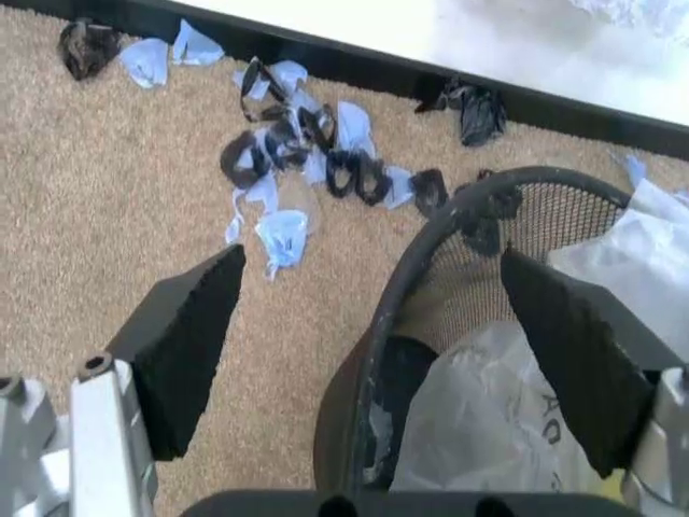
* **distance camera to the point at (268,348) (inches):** 15
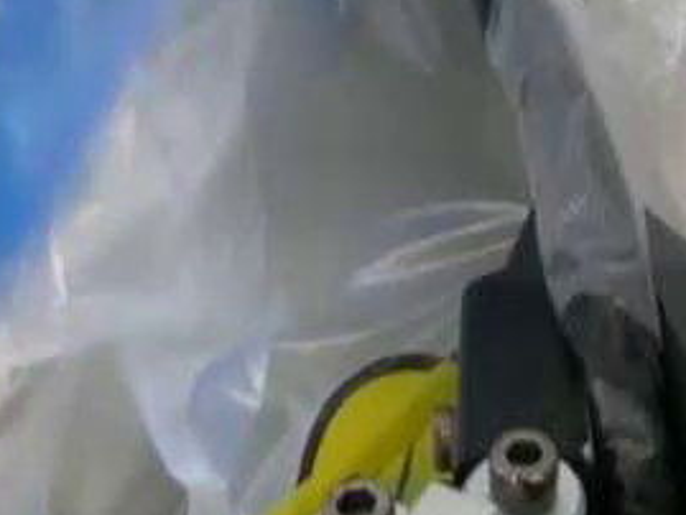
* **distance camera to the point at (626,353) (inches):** 4
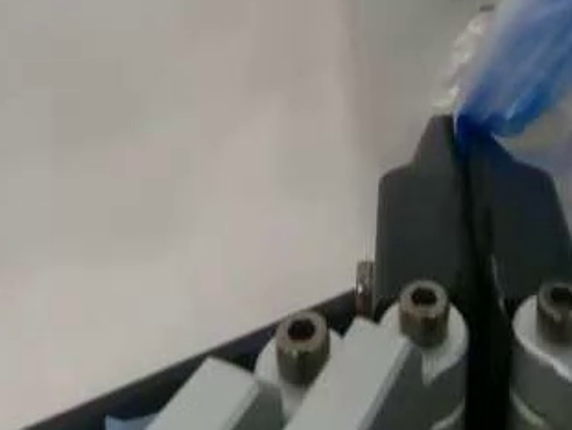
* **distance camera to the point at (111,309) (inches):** 18
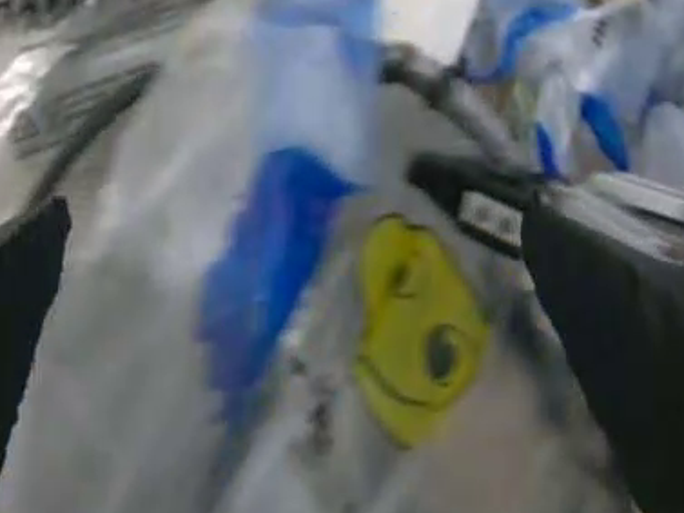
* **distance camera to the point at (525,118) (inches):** 34
